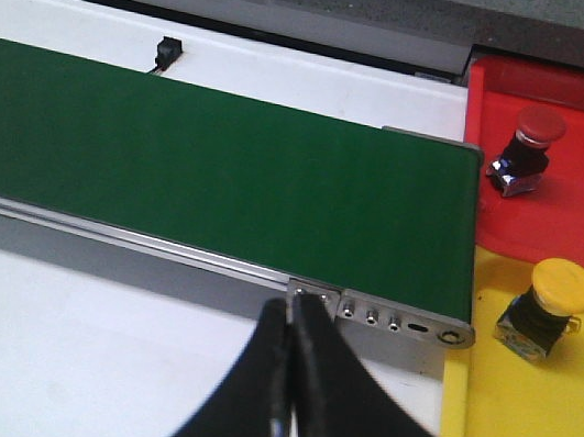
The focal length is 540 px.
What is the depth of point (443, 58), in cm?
56.6
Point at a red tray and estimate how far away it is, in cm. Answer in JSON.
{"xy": [582, 217], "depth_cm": 46.9}
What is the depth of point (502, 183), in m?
0.471
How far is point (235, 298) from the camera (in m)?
0.398
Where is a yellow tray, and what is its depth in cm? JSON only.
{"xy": [570, 410], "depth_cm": 35.9}
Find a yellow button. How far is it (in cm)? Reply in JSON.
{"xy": [564, 287], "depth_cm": 33.2}
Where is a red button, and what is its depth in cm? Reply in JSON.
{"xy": [540, 122], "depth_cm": 42.8}
